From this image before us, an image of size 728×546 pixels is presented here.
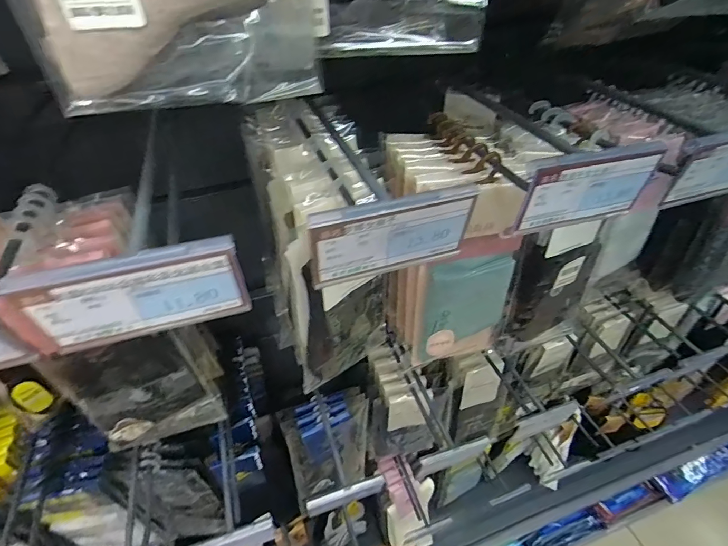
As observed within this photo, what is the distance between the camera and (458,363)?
58.3 cm

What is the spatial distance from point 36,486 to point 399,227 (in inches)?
20.87

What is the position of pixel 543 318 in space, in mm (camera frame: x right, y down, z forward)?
(189, 48, 427)

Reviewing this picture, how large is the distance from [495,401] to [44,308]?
2.011 ft

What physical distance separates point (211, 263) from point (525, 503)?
3.602 ft

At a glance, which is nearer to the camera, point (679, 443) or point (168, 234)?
point (168, 234)

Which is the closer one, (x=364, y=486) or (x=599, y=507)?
(x=364, y=486)

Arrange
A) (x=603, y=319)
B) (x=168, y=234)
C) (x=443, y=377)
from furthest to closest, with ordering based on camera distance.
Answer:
1. (x=603, y=319)
2. (x=443, y=377)
3. (x=168, y=234)

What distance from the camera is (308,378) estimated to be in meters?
0.38

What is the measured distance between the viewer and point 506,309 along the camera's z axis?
1.366 ft

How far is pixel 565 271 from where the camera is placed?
39.4 centimetres

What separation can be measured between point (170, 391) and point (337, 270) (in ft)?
0.80

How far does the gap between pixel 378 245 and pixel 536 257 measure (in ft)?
0.78

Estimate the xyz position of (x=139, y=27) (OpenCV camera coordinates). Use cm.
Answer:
(-7.9, -8.6, 14.1)

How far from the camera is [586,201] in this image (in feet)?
0.72

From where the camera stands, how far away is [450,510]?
909 mm

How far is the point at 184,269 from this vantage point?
0.522 ft

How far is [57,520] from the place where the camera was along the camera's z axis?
1.660 ft

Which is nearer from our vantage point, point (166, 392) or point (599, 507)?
point (166, 392)

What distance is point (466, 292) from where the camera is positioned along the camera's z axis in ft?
1.25

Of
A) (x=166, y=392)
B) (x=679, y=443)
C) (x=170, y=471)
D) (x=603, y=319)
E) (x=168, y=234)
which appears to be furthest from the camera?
(x=679, y=443)

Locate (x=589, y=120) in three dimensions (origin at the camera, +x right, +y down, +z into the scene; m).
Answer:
(0.226, -0.153, 0.404)

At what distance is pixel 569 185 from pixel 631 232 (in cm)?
30.8
